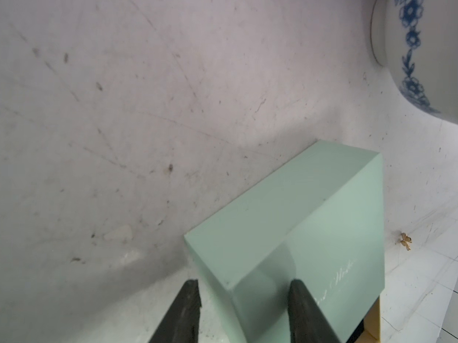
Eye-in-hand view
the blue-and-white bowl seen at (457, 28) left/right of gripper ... right
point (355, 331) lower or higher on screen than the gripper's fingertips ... lower
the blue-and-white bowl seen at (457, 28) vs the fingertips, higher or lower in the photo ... higher
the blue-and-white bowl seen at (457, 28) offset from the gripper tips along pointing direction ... 0.043 m
